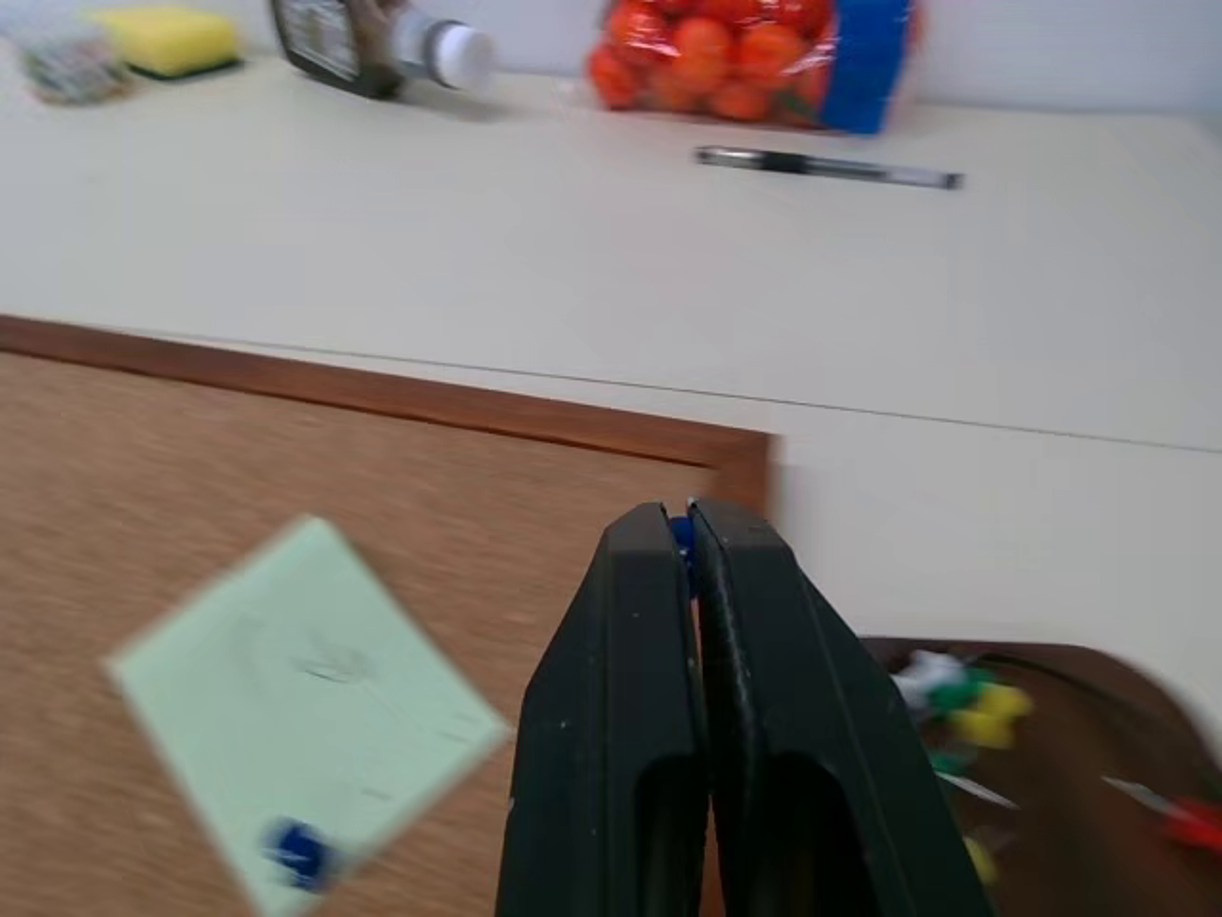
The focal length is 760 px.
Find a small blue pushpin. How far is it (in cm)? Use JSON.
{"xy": [294, 845], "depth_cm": 13.3}
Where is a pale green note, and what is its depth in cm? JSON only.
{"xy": [291, 696], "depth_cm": 15.6}
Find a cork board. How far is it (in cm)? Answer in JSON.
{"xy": [142, 482], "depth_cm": 20.4}
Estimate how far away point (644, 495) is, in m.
0.205
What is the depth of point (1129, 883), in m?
0.134
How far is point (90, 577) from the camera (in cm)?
17.8
